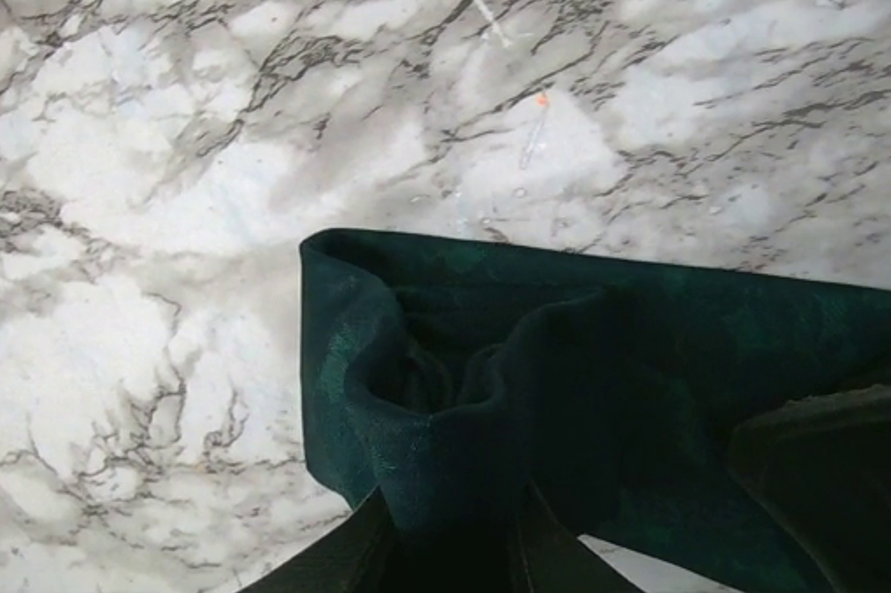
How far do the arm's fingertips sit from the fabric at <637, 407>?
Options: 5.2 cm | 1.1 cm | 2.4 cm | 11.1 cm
5.2 cm
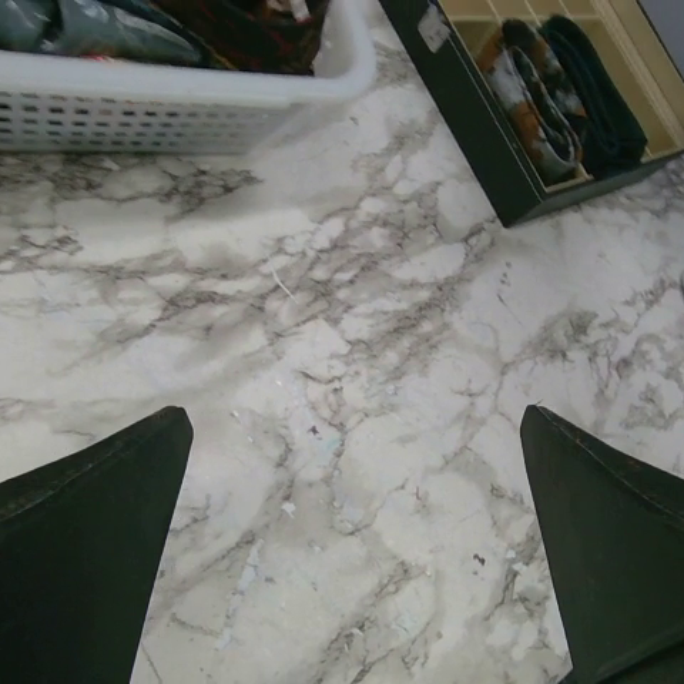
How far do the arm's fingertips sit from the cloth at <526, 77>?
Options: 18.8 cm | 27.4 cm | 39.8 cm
39.8 cm
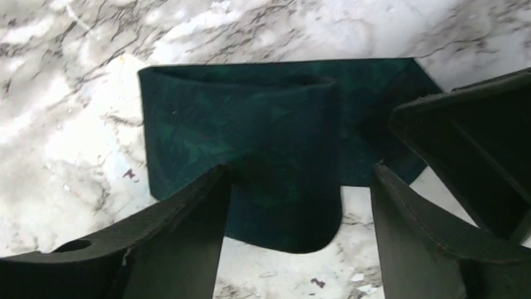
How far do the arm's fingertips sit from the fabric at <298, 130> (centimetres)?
1.7 cm
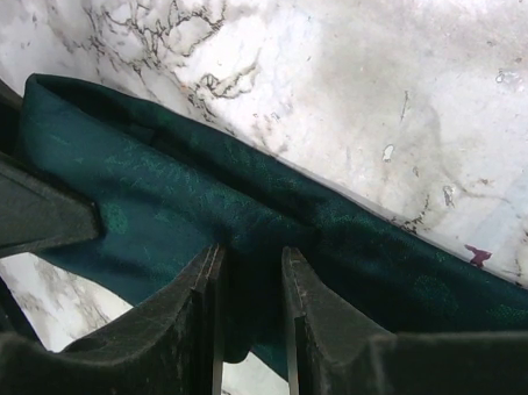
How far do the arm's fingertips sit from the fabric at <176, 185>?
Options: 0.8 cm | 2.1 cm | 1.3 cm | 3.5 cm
3.5 cm
